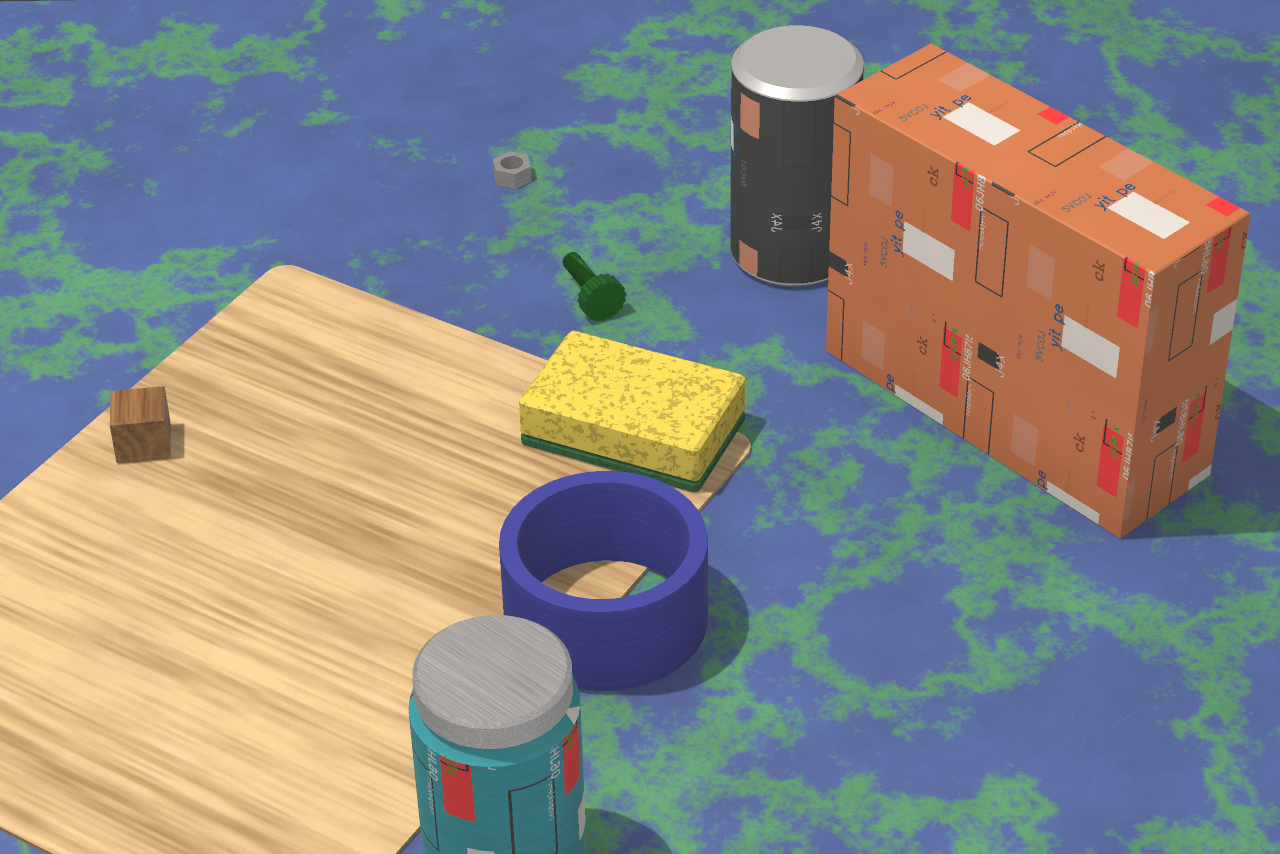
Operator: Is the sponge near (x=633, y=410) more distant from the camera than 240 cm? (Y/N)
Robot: N
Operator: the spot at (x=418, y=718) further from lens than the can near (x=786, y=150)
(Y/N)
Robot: N
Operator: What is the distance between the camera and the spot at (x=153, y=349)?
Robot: It's roughly 141 cm from the lens.
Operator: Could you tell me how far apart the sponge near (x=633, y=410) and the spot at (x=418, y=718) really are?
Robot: approx 28 cm
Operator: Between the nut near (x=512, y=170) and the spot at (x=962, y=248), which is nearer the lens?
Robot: Should be the spot at (x=962, y=248).
